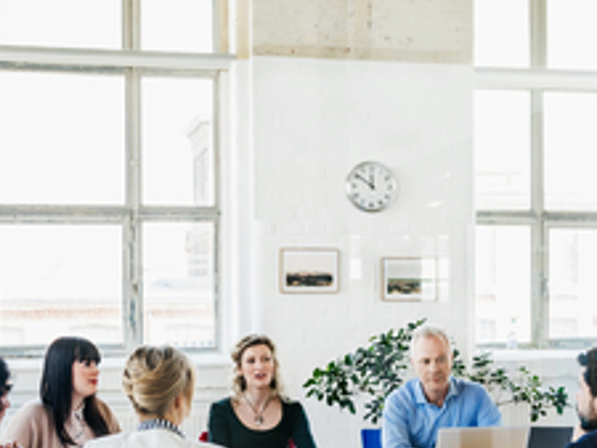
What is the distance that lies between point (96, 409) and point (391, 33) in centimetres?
330

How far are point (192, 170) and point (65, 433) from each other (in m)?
2.84

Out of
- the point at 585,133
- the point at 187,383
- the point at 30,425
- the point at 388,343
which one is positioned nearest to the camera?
the point at 187,383

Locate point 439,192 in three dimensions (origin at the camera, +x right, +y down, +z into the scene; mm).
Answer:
(884, -202, 6909)

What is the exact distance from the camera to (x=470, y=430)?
13.7ft

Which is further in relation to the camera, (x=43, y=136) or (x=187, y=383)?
(x=43, y=136)

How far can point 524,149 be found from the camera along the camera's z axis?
7466mm

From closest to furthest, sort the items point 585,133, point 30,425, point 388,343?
point 30,425, point 388,343, point 585,133

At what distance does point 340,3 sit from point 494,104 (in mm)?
1370

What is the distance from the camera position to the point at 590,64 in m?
7.50

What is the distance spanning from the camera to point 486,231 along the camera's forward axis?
7.40 metres

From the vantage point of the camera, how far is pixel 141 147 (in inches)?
273

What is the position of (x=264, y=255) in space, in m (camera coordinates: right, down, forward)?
(-0.20, 0.19, 6.65)

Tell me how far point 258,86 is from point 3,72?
5.12 ft

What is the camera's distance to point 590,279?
756 centimetres

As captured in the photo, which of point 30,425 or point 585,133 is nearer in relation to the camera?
point 30,425

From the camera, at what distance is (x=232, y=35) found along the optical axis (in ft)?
22.5

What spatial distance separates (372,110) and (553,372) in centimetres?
205

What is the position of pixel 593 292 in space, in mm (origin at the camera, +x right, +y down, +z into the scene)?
(2018, 470, 7552)

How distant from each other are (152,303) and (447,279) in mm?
1844

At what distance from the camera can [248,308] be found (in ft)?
22.4

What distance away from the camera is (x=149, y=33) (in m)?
6.90
